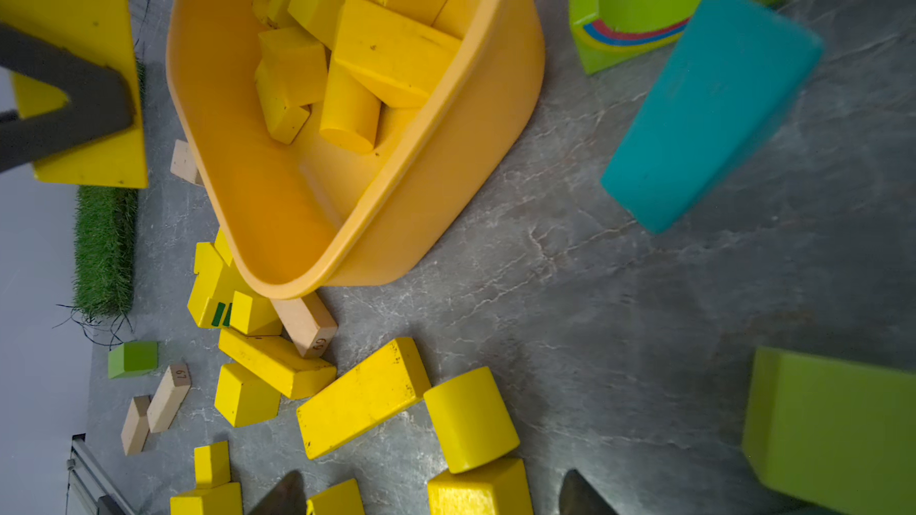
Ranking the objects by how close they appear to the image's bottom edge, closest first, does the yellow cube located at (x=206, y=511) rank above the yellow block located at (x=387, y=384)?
yes

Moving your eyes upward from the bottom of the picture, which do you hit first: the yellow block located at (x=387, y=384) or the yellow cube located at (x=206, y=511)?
the yellow cube

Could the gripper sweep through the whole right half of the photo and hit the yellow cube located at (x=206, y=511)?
no

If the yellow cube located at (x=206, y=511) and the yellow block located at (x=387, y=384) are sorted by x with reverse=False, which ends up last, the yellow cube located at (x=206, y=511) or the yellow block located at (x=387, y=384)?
the yellow block

